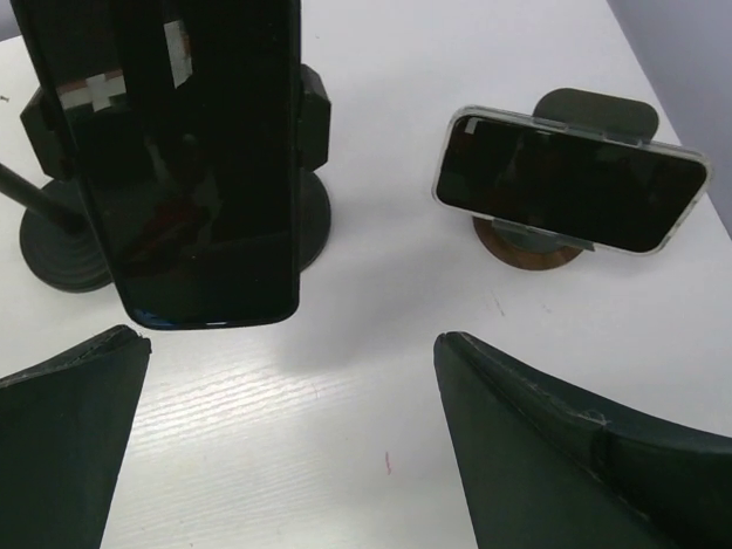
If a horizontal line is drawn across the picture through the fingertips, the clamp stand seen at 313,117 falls above it.
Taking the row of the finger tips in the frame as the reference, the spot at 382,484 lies below it.
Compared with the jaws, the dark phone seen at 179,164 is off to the left.
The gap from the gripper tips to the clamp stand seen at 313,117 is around 3 inches.
